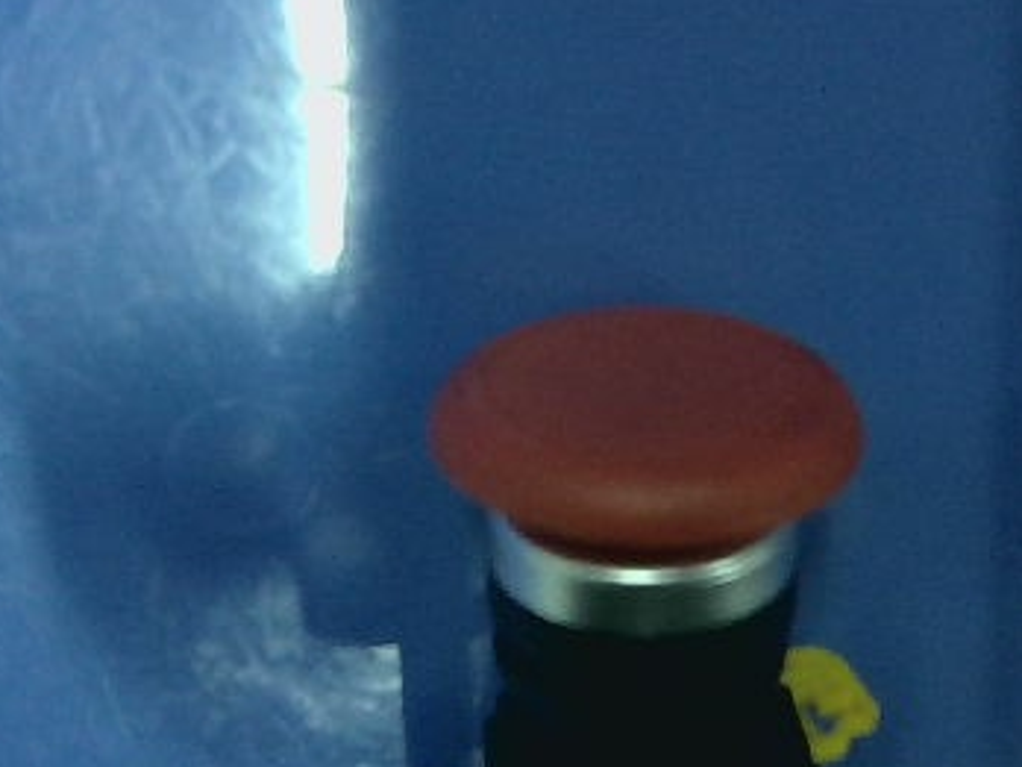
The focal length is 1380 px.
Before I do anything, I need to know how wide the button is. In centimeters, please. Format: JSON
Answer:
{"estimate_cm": 4.3}
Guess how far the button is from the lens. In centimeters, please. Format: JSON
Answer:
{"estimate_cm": 13.3}
